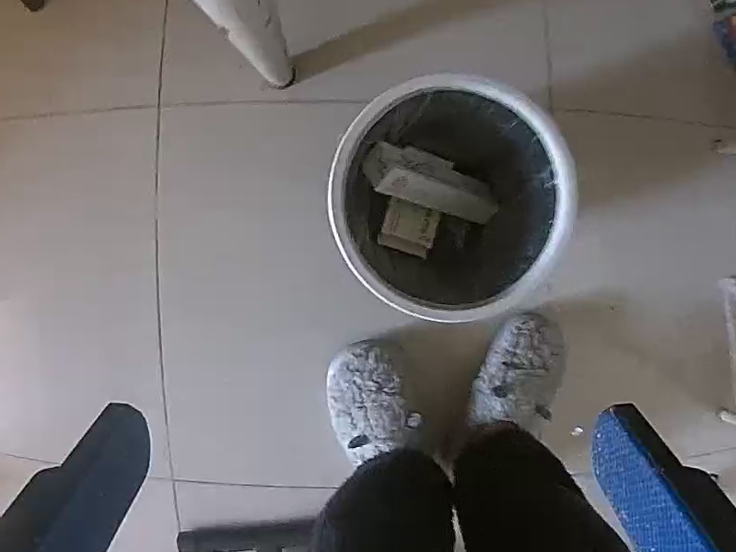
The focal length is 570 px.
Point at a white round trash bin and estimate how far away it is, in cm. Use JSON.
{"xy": [559, 211], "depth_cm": 54.9}
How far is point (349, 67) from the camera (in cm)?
81.8
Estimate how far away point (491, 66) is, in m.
0.822
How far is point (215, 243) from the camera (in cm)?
82.6
